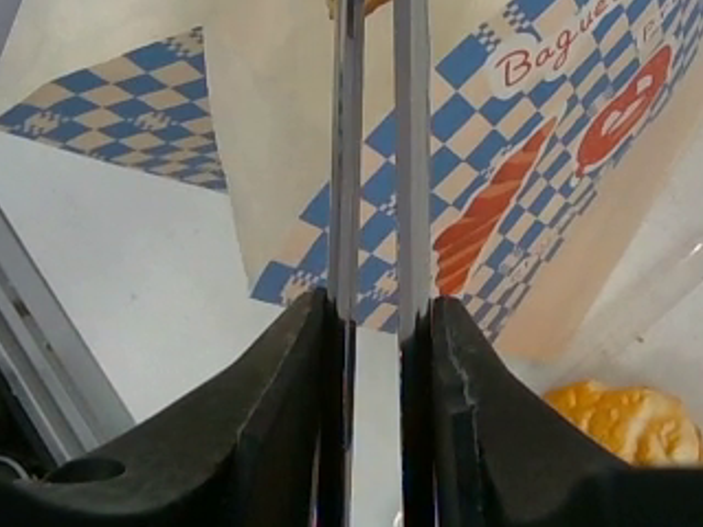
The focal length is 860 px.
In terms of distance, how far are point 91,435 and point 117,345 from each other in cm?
6.2

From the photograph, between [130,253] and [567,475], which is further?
[130,253]

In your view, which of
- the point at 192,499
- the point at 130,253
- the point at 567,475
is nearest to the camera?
the point at 567,475

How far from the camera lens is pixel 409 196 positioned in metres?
0.14

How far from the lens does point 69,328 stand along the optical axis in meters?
0.59

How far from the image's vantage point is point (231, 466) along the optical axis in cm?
7.7

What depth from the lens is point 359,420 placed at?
489mm

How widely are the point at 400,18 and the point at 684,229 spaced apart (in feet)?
1.11

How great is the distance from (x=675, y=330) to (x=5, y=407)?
43.0cm

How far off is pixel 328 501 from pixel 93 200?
0.50 metres

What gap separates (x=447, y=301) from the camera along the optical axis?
0.452ft

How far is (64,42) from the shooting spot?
0.24m

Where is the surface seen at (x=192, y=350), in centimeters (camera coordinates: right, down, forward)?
(-9.7, 5.2, 54.1)

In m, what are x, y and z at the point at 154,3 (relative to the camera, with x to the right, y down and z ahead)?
(-0.056, -0.075, 0.247)

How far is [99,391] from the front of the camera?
574 mm

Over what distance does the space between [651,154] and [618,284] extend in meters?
0.07

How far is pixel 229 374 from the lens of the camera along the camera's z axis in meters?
0.11

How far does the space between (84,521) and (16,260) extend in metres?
0.61

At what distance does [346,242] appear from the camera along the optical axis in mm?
142

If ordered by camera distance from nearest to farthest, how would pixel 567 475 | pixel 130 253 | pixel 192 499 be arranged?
pixel 567 475, pixel 192 499, pixel 130 253

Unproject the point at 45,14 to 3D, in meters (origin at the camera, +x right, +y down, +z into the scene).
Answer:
(-0.087, -0.072, 0.249)

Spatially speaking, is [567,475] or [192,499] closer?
[567,475]

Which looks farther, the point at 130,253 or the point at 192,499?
the point at 130,253
